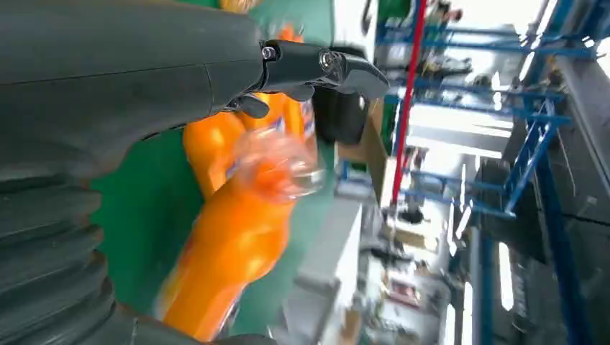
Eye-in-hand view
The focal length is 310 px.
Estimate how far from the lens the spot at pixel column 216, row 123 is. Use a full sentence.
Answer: The estimated depth of the spot at pixel column 216, row 123 from the camera is 349 millimetres.
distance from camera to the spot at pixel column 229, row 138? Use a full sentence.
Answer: Looking through the camera, the spot at pixel column 229, row 138 is about 361 millimetres away.
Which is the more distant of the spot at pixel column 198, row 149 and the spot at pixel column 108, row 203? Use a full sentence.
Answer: Depth comparison of the spot at pixel column 198, row 149 and the spot at pixel column 108, row 203: the farther is the spot at pixel column 198, row 149.
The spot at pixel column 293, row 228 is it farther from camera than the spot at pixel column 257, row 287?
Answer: Yes
